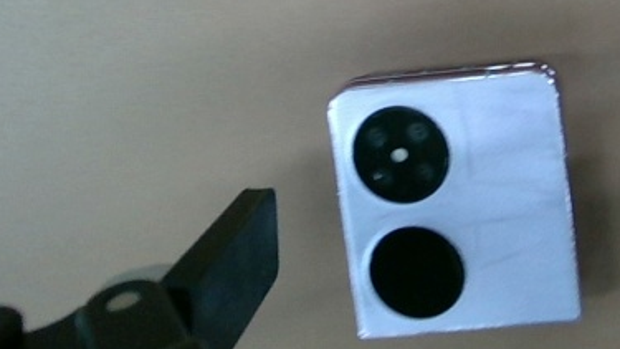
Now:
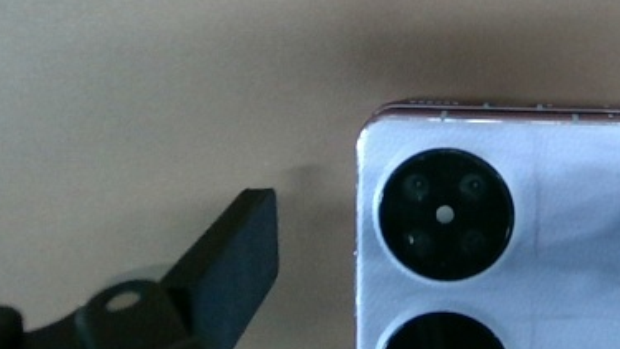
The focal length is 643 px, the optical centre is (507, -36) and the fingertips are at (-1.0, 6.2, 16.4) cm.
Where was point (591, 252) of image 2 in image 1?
[511, 170]
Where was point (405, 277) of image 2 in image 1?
[378, 204]
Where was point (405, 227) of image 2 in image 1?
[373, 167]
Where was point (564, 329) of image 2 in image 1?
[499, 230]
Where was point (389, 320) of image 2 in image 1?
[370, 238]
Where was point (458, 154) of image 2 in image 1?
[403, 110]
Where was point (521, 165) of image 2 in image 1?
[451, 112]
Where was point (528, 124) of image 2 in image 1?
[452, 82]
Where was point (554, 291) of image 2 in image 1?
[488, 202]
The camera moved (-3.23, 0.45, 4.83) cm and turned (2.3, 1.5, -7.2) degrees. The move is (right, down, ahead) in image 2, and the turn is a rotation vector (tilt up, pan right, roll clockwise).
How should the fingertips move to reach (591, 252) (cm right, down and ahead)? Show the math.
Same point in image 1: (511, 170)
Lens distortion: small
With the camera's turn undone = (511, 170) rotated by (-2.3, -1.5, 7.2) degrees = (466, 197)
Shift in x = 466 − 591 = -125 px
Pixels from centre = 466 − 507 = -41 px
Depth = (focal length × move right − pixels from centre × move ahead) / shift = (643 × (-3.23) − (-41) × 4.83) / (-125) = (-2076.89 − (-198.03)) / (-125) = -1878.86 / (-125) = 15.0 cm
Right of the camera = (x − centre x) × depth / focal length = (591 − 507) × 15.0 / 643 = 2.0 cm
Down from the camera = (y − centre y) × depth / focal length = (252 − (-36)) × 15.0 / 643 = 6.7 cm
From the fingertips = (right, down, depth) − fingertips = (2.0, 6.7, 15.0) − (-1.0, 6.2, 16.4) = (3.0, 0.5, -1.4) cm
Would closing now pinch that exact spot? maybe
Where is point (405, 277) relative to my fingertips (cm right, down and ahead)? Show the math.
Same point in image 1: (378, 204)
Lens distortion: small
With the camera's turn undone = (378, 204) rotated by (-2.3, -1.5, 7.2) degrees = (327, 216)
Shift in x = 327 − 405 = -78 px
Pixels from centre = 327 − 507 = -180 px
Depth = (focal length × move right − pixels from centre × move ahead) / shift = (643 × (-3.23) − (-180) × 4.83) / (-78) = (-2076.89 − (-869.4)) / (-78) = -1207.49 / (-78) = 15.5 cm
Right of the camera = (x − centre x) × depth / focal length = (405 − 507) × 15.5 / 643 = -2.5 cm
Down from the camera = (y − centre y) × depth / focal length = (277 − (-36)) × 15.5 / 643 = 7.5 cm
From the fingertips = (right, down, depth) − fingertips = (-2.5, 7.5, 15.5) − (-1.0, 6.2, 16.4) = (-1.5, 1.3, -0.9) cm
Would closing now pinch that exact spot? maybe
